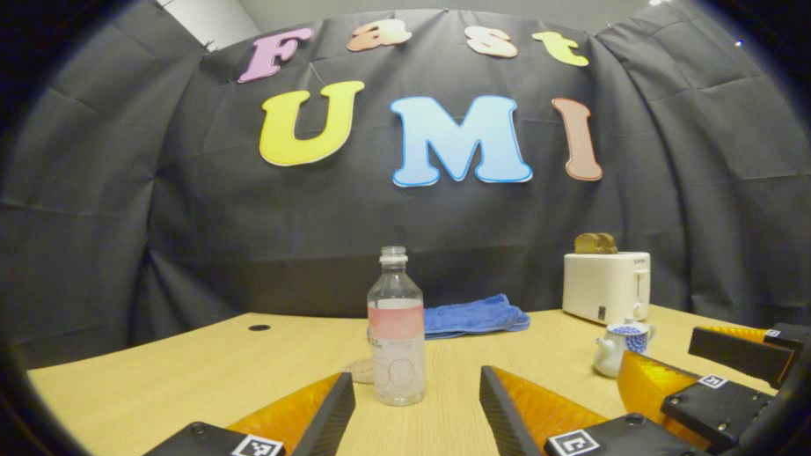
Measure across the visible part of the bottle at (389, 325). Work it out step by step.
True size ≈ 6.0 cm
Edge pixels: (369, 327), (423, 324)
Apparent size = √((423 − 369)² + (327 − 324)²) = 54 px
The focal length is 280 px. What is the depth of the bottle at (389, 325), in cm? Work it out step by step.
Distance from the camera = focal length × true size ÷ apparent size = 280 × 6.0 ÷ 54 = 31.1 cm
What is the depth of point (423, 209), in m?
0.73
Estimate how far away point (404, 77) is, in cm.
74.1
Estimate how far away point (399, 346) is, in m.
0.29
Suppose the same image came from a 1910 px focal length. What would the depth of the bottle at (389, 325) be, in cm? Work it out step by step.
Distance from the camera = focal length × true size ÷ apparent size = 1910 × 6.0 ÷ 54 = 212.2 cm
